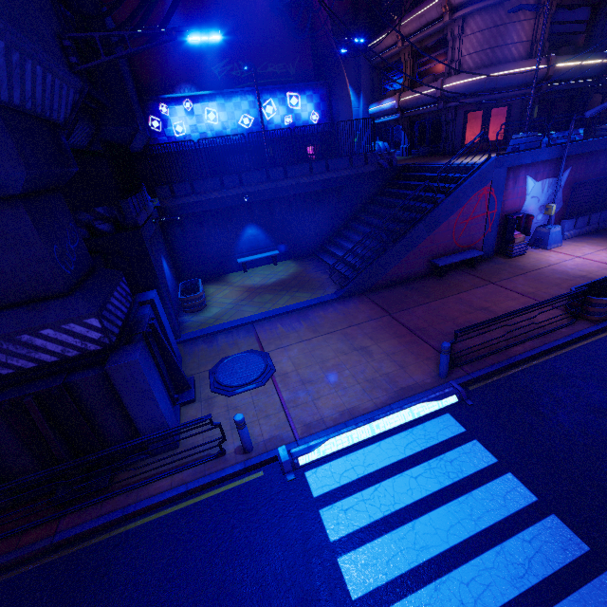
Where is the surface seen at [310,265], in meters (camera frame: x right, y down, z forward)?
(0.41, -2.20, 17.38)

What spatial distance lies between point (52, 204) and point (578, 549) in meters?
11.5

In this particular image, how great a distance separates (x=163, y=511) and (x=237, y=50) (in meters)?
24.6

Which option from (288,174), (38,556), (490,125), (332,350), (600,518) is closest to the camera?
(600,518)

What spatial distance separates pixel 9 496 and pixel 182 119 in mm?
20637

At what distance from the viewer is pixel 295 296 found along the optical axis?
13922mm

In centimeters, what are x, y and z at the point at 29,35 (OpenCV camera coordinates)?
(-424, -415, 470)

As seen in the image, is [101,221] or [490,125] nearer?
[101,221]

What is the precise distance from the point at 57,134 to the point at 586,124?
31842 millimetres

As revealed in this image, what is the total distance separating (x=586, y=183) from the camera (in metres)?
15.3

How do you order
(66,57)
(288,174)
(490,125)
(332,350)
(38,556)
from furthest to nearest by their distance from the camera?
(490,125) → (288,174) → (332,350) → (66,57) → (38,556)

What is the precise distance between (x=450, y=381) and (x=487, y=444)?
5.84ft

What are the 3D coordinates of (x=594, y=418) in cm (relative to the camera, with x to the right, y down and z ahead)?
(657, 260, 686)

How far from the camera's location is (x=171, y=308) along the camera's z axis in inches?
454

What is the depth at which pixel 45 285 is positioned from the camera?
5.89 meters

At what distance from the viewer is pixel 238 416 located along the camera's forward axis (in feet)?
21.5

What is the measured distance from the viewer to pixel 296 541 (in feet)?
17.9

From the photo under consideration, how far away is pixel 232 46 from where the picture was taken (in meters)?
19.4

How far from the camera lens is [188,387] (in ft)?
29.5

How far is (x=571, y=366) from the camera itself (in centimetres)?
834

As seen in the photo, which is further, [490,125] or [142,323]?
[490,125]

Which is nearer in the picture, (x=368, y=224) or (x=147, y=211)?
(x=147, y=211)

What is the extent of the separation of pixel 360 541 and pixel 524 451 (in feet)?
12.9
